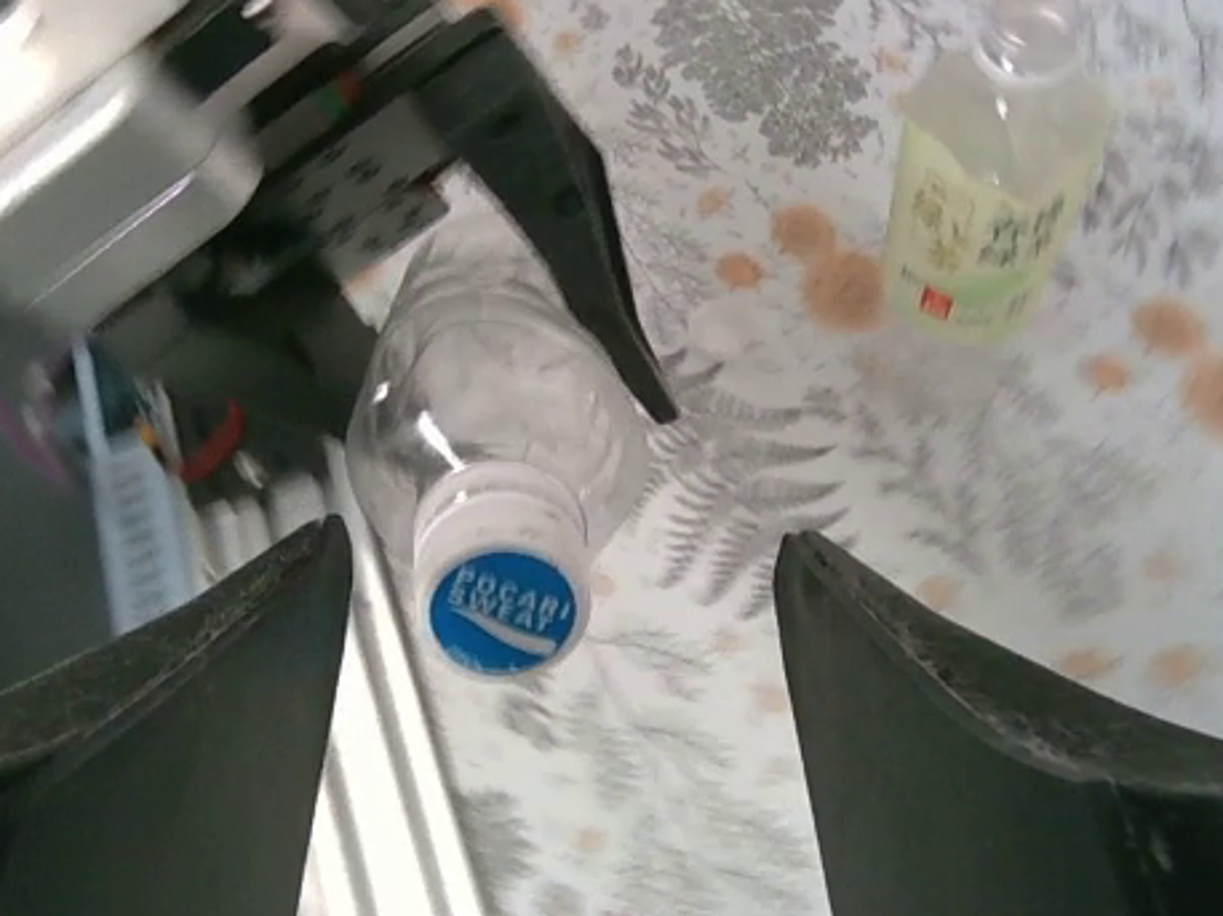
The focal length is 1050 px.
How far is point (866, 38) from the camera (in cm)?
57.9
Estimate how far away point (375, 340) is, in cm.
28.2
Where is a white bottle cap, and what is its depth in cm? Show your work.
Position in the image: (500, 527)
Endpoints: (503, 463), (503, 674)
Size in pixels = 674 − 463 = 211 px
Real size ≈ 3.7 cm
Distance = focal length × real size ÷ size in pixels = 1050 × 3.7 ÷ 211 = 18.4 cm
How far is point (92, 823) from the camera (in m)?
0.071
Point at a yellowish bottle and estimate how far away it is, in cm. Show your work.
Position in the image: (1005, 137)
Endpoints: (902, 139), (1092, 183)
Size in pixels = √((1092 − 902)² + (183 − 139)²) = 195 px
Real size ≈ 6.2 cm
Distance = focal length × real size ÷ size in pixels = 1050 × 6.2 ÷ 195 = 33.4 cm
